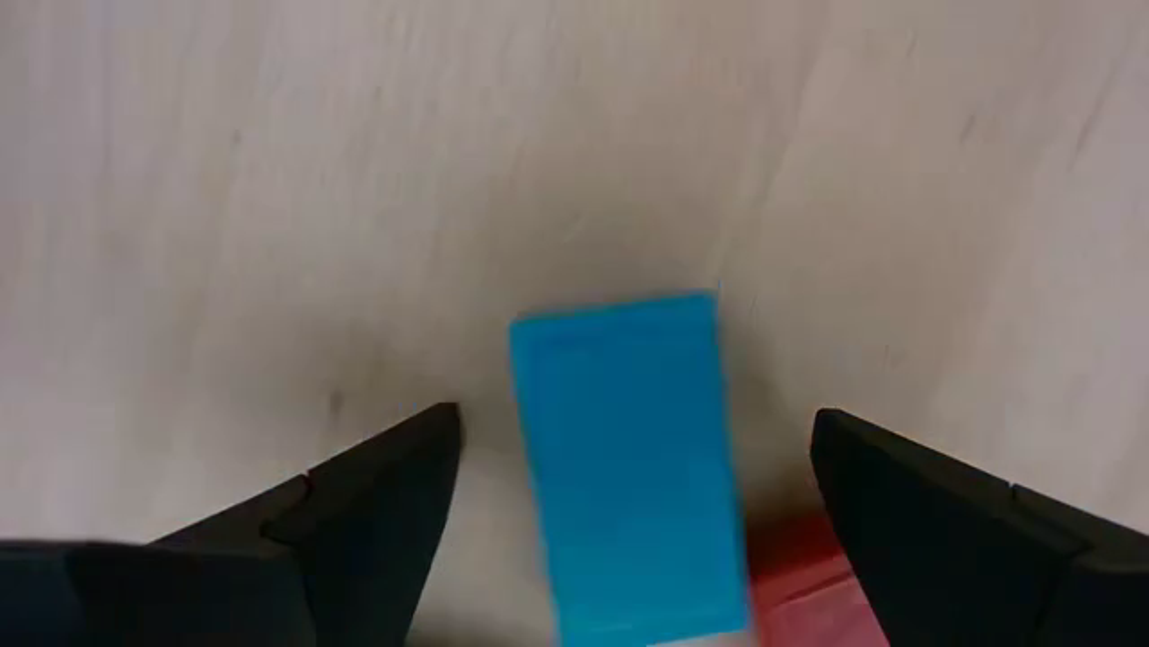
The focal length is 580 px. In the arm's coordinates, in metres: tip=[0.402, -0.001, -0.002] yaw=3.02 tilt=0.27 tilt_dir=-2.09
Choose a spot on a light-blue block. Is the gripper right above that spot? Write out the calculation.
Light-blue block: pixel (627, 469)
Spot straight below the gripper: (633, 430)
Gap right in the picture ≈ -0.002 m
Gap up in the picture ≈ -0.004 m
Picture right, in the arm's axes = (cos(yaw), sin(yaw)) = (cos(3.02), sin(3.02)) = (-0.993, 0.121)
Picture up, in the arm's axes = (-sin(yaw), cos(yaw)) = (-0.121, -0.993)
Move = gap right × picture right + gap up × picture up = -0.002 × (-0.993, 0.121) + (-0.004) × (-0.121, -0.993) = (0.002, 0.004) m
New position = tip + move = (0.402, -0.001) + (0.002, 0.004) = (0.404, 0.003) m
Length of the move = √(0.002² + 0.004²) = 0.004 m
Lined up (within 0.02 m)? 0.004 < 0.02, so yes
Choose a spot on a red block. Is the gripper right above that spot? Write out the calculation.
Red block: pixel (810, 574)
Spot straight below the gripper: (633, 430)
Gap right in the picture ≈ 0.033 m
Gap up in the picture ≈ -0.027 m
Picture right, in the arm's axes = (cos(yaw), sin(yaw)) = (cos(3.02), sin(3.02)) = (-0.993, 0.121)
Picture up, in the arm's axes = (-sin(yaw), cos(yaw)) = (-0.121, -0.993)
Move = gap right × picture right + gap up × picture up = 0.033 × (-0.993, 0.121) + (-0.027) × (-0.121, -0.993) = (-0.030, 0.031) m
New position = tip + move = (0.402, -0.001) + (-0.030, 0.031) = (0.372, 0.030) m
Length of the move = √((-0.030)² + 0.031²) = 0.043 m
Lined up (within 0.02 m)? 0.043 ≥ 0.02, so no
